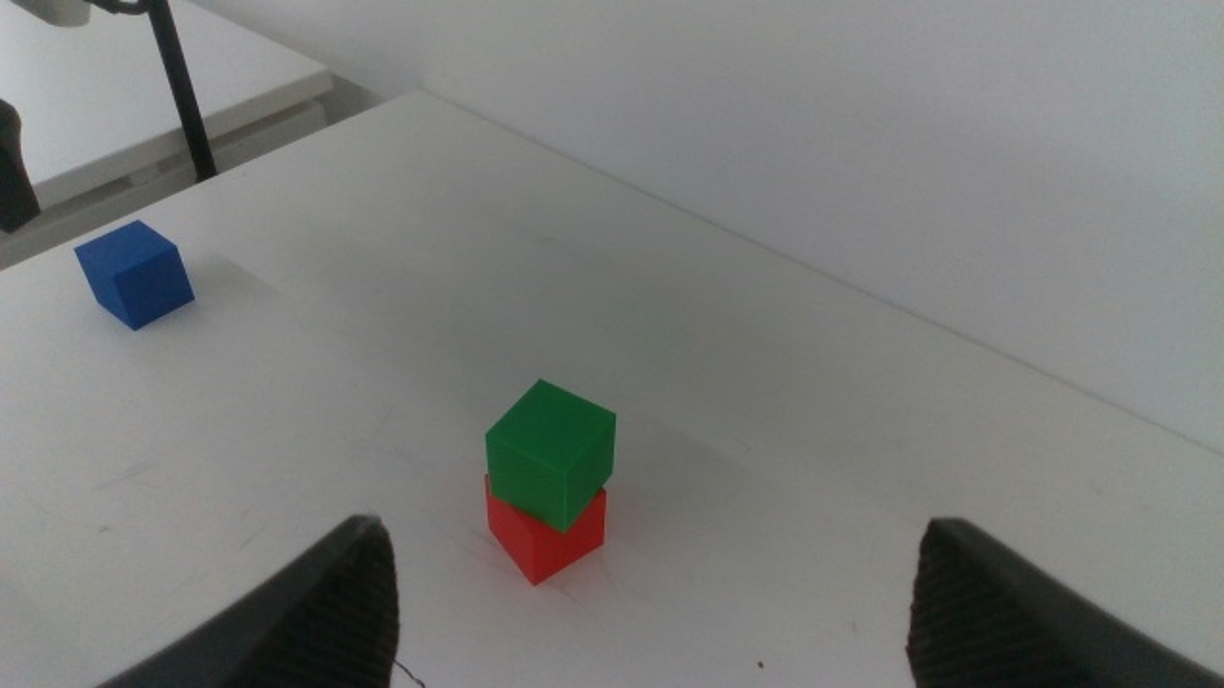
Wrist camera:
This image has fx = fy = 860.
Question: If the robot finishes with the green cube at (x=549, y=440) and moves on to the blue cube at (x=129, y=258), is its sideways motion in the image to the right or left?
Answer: left

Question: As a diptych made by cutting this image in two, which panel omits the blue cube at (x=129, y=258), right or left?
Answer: right

